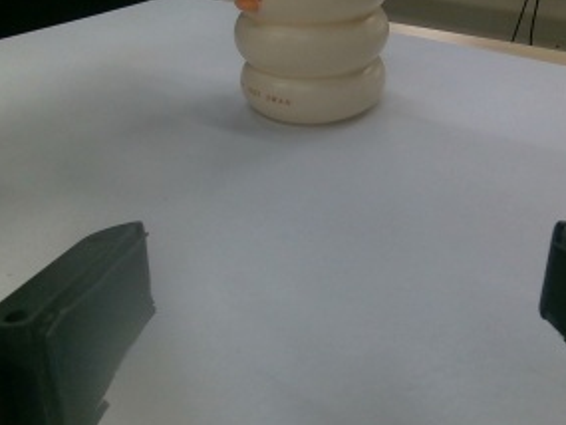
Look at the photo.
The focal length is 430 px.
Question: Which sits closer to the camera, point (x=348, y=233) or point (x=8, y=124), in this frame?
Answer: point (x=348, y=233)

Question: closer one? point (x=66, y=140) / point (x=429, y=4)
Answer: point (x=66, y=140)

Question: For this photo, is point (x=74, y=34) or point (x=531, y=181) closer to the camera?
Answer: point (x=531, y=181)

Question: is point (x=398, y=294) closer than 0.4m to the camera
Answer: yes

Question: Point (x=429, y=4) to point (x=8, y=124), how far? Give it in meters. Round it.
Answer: approx. 1.44m

